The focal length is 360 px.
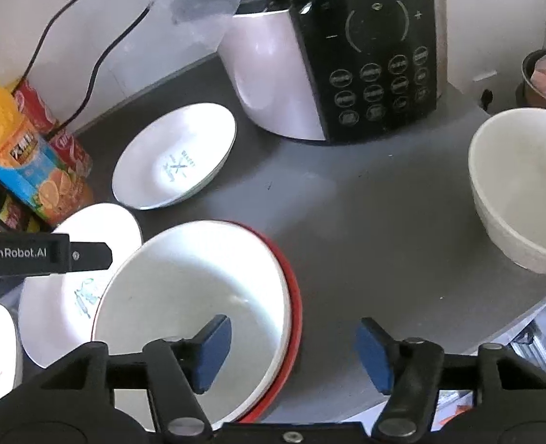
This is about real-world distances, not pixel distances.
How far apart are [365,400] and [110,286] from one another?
0.712ft

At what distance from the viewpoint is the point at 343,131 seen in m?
0.338

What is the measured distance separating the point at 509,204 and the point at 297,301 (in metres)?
0.214

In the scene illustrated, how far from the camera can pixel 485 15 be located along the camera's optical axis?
1.918ft

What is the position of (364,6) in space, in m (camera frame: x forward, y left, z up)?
(0.232, -0.067, 0.164)

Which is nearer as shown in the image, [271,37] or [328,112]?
[271,37]

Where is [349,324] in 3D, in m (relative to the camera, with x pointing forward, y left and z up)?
(0.282, -0.062, -0.084)

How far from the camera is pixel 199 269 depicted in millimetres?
280

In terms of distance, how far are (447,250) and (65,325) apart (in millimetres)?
420

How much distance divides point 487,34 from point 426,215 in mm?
622

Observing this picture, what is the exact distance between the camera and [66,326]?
1.193ft

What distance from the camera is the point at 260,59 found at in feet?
0.999

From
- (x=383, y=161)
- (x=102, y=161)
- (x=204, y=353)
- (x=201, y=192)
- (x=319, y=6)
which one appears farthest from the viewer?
(x=102, y=161)

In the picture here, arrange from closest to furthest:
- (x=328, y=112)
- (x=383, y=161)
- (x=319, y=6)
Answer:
(x=319, y=6) → (x=328, y=112) → (x=383, y=161)

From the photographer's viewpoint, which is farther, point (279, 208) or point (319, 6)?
point (279, 208)

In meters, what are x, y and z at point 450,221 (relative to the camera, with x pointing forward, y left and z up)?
(0.304, -0.164, 0.002)

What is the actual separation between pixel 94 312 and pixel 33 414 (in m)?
0.356

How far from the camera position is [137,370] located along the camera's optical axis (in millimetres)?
85

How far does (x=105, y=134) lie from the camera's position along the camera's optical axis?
0.542 metres

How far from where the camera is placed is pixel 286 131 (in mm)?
376

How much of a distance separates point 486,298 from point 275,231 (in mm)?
209

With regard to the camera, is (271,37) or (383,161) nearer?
(271,37)

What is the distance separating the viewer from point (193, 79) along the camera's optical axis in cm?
52.9
